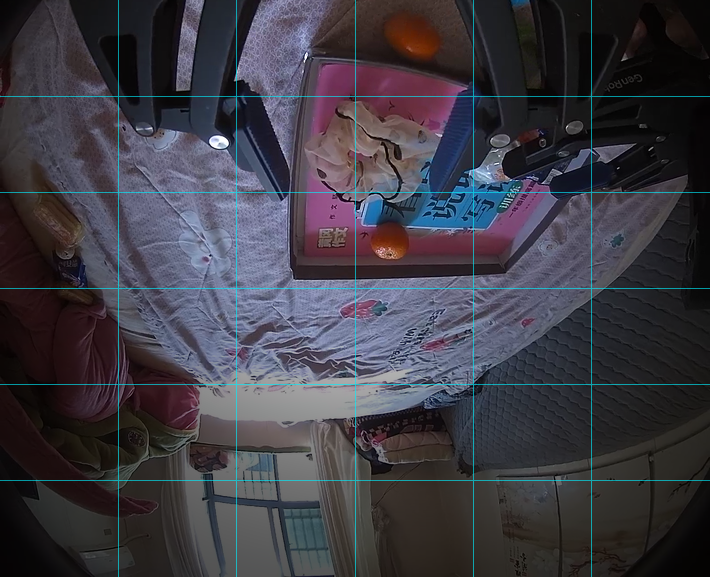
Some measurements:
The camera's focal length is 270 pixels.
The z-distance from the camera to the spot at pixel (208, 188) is 21.2 cm.
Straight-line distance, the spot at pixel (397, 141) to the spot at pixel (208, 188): 17.2 cm.
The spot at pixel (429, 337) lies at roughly 55.1 cm from the camera.
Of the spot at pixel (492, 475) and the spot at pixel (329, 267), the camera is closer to the spot at pixel (329, 267).
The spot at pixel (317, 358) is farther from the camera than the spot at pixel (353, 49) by 42.9 cm.
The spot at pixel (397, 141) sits 13.9 cm from the camera.
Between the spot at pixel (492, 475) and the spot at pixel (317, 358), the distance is 178.4 cm.
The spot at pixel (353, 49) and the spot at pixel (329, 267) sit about 22.6 cm from each other.
